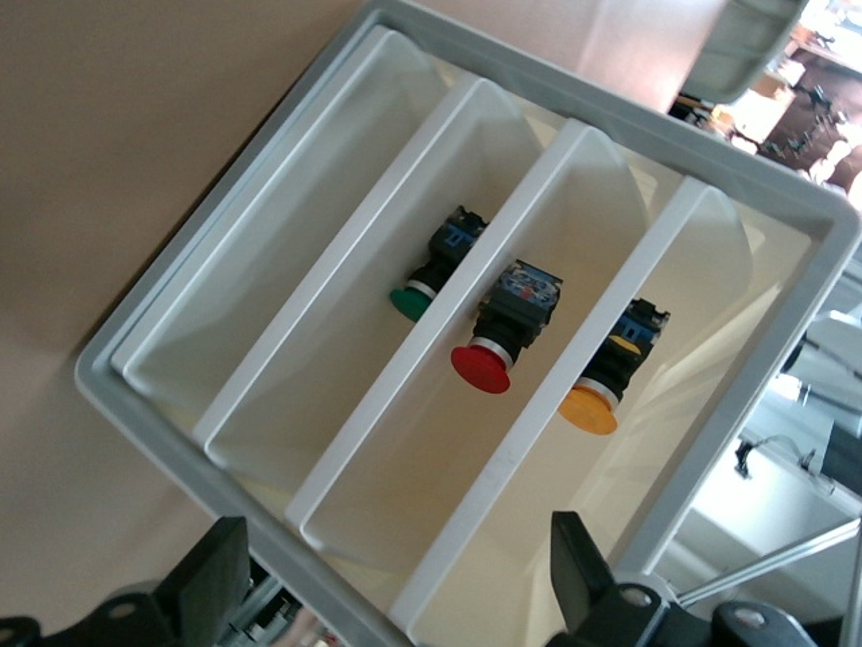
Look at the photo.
Are you pointing at the green-capped button at (408, 301) closely enough that the miss is under 3.6 cm?
1: No
2: Yes
1

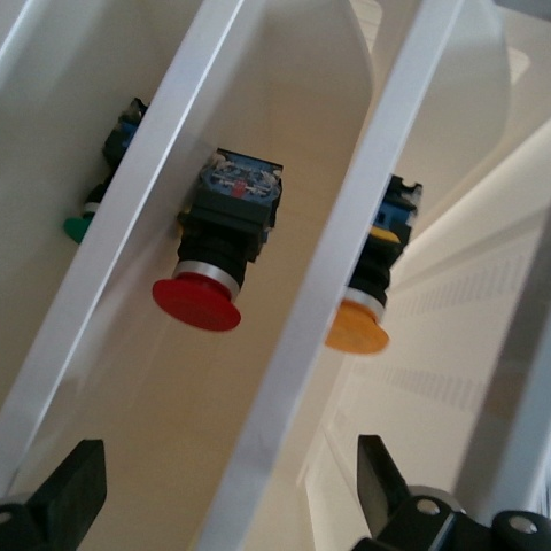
Are you pointing at the red button at (199, 301) closely enough that the miss is under 4 cm?
1: Yes
2: No
2

